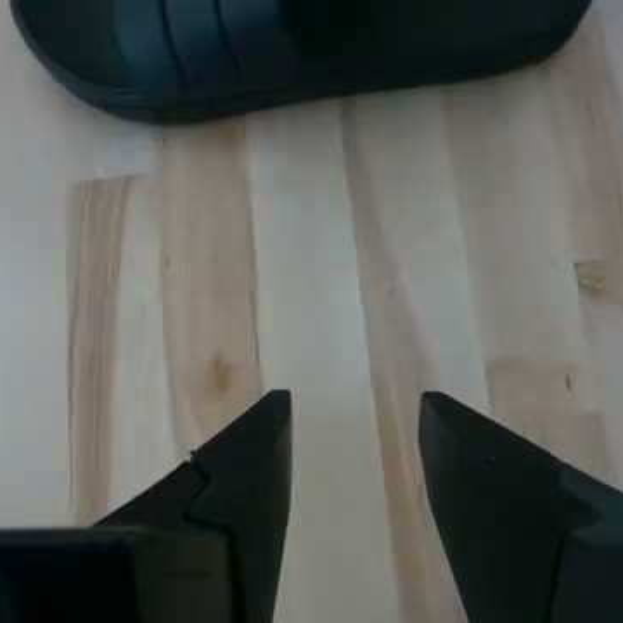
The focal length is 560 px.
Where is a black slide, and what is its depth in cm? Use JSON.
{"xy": [172, 61], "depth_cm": 22.6}
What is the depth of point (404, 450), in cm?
22.1
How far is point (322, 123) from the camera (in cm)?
25.1
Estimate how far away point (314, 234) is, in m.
0.241
